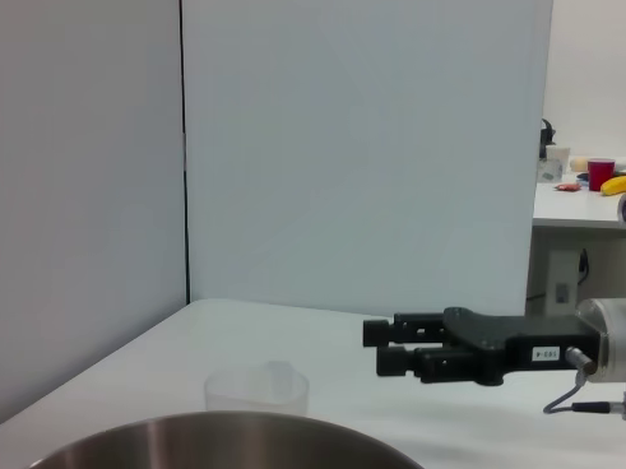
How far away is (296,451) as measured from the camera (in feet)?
1.432

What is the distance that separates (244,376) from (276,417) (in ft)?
0.330

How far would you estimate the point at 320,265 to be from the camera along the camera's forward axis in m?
0.906

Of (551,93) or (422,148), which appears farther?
(551,93)

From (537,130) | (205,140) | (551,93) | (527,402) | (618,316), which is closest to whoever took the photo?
(618,316)

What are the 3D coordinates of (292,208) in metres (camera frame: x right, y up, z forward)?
(-0.024, 0.030, 0.897)

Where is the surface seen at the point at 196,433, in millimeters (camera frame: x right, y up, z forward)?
(-66, -114, 439)

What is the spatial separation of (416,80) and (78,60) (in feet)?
1.125

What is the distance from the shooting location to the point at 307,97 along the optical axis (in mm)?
860

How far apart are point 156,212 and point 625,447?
52.2cm

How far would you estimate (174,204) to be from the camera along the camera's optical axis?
2.946 feet

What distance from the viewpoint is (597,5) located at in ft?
7.859

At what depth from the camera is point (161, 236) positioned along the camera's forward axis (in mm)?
874

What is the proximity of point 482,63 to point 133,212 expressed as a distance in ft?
1.284

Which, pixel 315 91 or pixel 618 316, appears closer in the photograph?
pixel 618 316

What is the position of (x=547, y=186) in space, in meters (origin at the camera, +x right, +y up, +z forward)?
(0.634, 0.129, 2.124)

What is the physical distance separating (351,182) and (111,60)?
11.33 inches

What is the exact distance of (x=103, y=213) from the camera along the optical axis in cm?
75.8

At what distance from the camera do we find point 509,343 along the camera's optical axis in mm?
487

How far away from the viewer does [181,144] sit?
902mm

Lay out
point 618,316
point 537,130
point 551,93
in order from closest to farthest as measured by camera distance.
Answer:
point 618,316 < point 537,130 < point 551,93

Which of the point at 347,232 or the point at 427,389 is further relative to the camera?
the point at 347,232

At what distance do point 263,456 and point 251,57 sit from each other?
1.753 ft
